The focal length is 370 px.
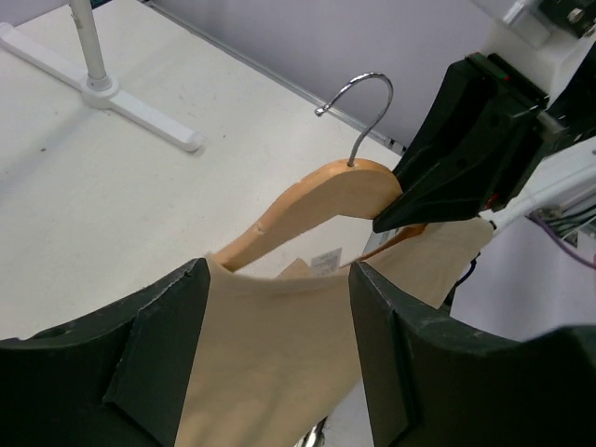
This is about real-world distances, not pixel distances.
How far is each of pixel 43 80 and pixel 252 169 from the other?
1.187 ft

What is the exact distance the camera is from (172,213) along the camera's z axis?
0.53 metres

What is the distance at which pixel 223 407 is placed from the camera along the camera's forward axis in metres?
0.39

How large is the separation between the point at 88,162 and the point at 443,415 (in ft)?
1.92

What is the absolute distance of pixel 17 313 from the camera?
0.41 metres

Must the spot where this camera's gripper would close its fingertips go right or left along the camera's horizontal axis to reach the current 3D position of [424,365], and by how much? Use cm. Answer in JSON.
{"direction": "right", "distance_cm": 3.0}

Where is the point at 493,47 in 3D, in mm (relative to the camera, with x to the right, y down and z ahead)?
(125, -110, 223)

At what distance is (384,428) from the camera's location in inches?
3.81

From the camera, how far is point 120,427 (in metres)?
0.08

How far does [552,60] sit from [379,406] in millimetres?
200

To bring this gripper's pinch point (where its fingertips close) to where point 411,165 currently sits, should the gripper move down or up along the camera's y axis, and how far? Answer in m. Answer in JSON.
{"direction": "up", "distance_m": 0.061}

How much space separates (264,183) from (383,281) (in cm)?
50.0

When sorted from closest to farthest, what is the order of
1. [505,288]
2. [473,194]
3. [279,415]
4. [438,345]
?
1. [438,345]
2. [473,194]
3. [279,415]
4. [505,288]

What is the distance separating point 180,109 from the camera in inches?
24.84

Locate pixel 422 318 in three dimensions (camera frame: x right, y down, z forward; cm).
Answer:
(3.1, 2.2, 8.7)

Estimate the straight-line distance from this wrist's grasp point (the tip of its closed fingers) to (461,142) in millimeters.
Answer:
157

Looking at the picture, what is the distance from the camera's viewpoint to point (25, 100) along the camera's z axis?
21.72 inches

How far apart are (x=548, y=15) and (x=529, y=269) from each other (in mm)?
634

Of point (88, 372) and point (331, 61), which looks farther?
point (331, 61)

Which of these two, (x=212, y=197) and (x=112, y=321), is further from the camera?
(x=212, y=197)

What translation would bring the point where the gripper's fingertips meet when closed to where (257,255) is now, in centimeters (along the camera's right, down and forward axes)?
(-1.7, 0.3, 9.8)

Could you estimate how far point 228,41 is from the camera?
31.40 inches

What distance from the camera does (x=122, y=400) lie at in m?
0.08

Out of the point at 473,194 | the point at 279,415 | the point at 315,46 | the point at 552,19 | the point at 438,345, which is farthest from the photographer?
the point at 315,46

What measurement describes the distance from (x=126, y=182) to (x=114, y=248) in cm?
10.8

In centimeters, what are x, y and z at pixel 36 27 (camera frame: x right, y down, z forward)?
(-44.2, -34.7, 63.0)

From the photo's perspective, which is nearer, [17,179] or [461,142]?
[461,142]
